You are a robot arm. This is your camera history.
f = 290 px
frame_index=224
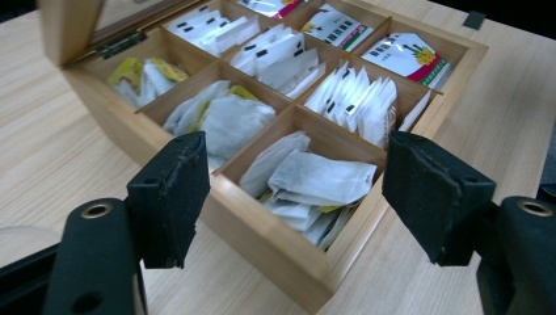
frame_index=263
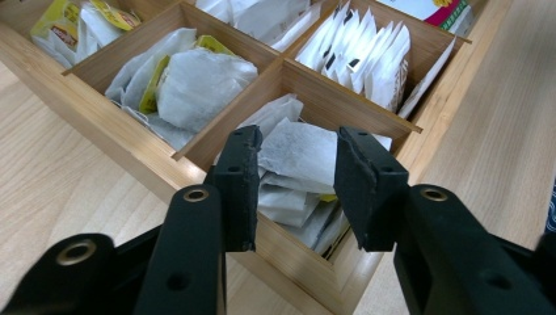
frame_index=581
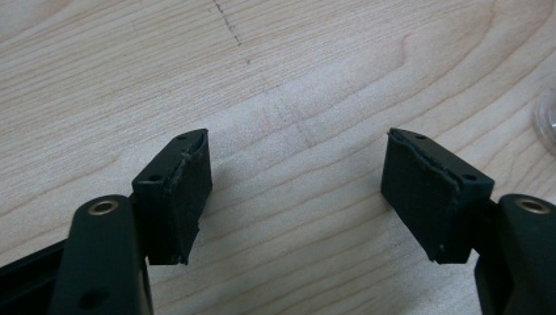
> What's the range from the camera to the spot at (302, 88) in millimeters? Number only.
120
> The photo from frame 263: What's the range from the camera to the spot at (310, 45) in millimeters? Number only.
140
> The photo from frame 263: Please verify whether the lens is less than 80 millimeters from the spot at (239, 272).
No.
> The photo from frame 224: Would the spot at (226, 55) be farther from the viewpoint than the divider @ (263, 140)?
Yes.
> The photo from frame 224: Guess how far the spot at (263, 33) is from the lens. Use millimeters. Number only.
223
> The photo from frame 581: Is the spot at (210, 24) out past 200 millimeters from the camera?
No.
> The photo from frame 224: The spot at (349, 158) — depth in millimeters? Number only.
177
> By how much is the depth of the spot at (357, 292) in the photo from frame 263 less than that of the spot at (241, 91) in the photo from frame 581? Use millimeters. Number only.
31
